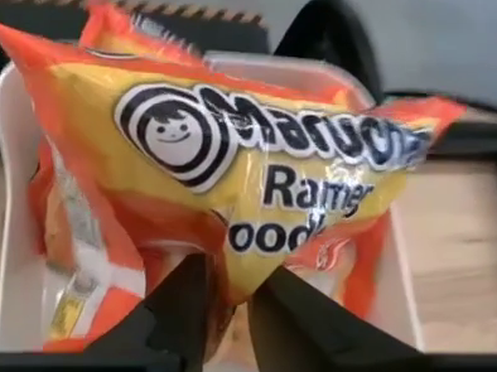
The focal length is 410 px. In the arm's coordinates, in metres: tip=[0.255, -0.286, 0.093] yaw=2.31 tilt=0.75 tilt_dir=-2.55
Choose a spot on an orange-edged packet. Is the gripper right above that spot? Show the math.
Orange-edged packet: at (211, 149)
Going straight down, the gripper lands at: (229, 272)
Offset right in the image: about -0.013 m
Offset up in the image: about 0.014 m
Image right, in the arm's axes = (cos(yaw), sin(yaw)) = (cos(2.31), sin(2.31)) = (-0.674, 0.739)
Image up, in the arm's axes = (-sin(yaw), cos(yaw)) = (-0.739, -0.674)
Move = offset right * image right + offset up * image up = -0.013 * (-0.674, 0.739) + 0.014 * (-0.739, -0.674) = (-0.002, -0.019) m
Goal = tip + move = (0.255, -0.286) + (-0.002, -0.019) = (0.253, -0.305) m
Length of the move = sqrt((-0.002)^2 + (-0.019)^2) = 0.019 m
Lined up (within 0.02 m)? 0.019 < 0.02, so yes
